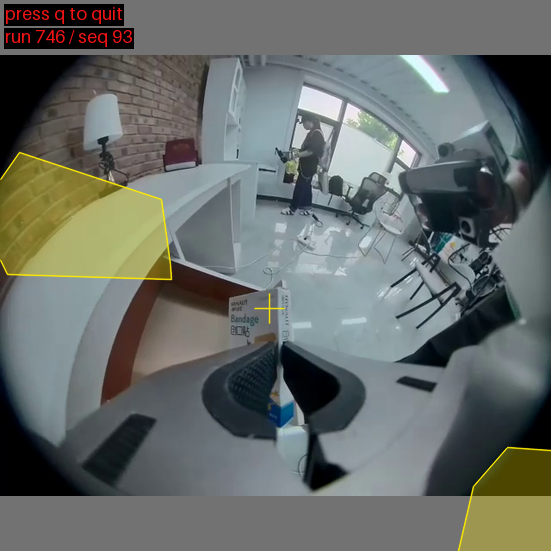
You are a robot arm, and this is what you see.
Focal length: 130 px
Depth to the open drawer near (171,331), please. Looks like 228 millimeters.
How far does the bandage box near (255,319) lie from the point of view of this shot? That's 123 millimeters.
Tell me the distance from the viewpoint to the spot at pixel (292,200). About 2049 millimeters.
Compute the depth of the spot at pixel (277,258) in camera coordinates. It's 1229 millimeters away.
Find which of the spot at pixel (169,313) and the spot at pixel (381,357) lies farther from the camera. The more distant is the spot at pixel (381,357).
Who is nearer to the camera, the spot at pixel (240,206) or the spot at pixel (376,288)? Going with the spot at pixel (240,206).
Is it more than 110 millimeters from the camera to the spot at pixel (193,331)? yep
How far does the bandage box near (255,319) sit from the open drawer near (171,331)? It comes to 252 millimeters.
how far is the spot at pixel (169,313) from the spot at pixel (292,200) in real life Around 2353 millimeters.
